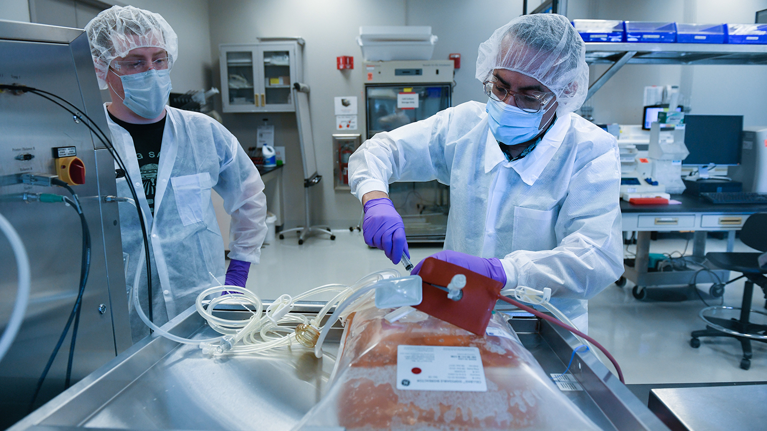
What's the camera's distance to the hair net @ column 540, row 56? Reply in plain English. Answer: The hair net @ column 540, row 56 sits about 45.5 inches away.
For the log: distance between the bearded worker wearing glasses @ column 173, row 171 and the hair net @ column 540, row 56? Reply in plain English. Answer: My estimate is 40.2 inches.
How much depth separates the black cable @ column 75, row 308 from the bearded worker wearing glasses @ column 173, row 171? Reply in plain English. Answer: Around 23.4 inches, I think.
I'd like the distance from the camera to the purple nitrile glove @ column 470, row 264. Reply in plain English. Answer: 37.2 inches, roughly.
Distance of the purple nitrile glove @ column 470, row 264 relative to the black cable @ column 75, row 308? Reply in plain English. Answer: It's about 26.9 inches.
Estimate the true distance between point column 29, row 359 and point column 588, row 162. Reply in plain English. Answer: 44.9 inches or so.
